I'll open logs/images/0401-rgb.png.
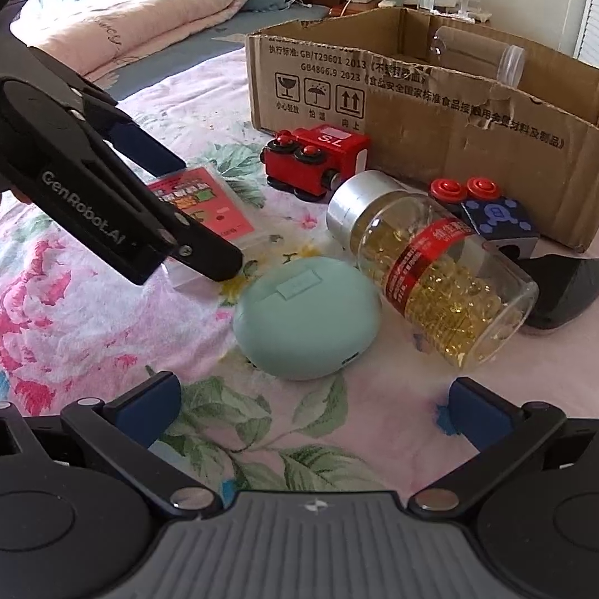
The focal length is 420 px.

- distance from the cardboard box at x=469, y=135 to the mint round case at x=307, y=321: 138 millimeters
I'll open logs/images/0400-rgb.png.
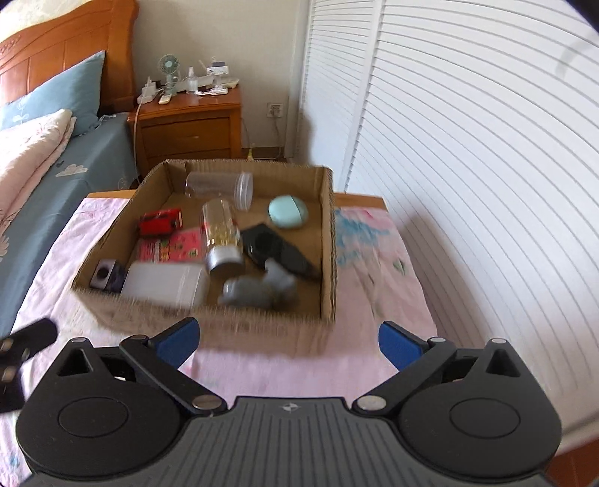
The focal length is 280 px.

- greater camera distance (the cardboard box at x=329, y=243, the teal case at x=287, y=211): The teal case
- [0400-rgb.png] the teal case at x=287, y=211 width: 52 millimeters
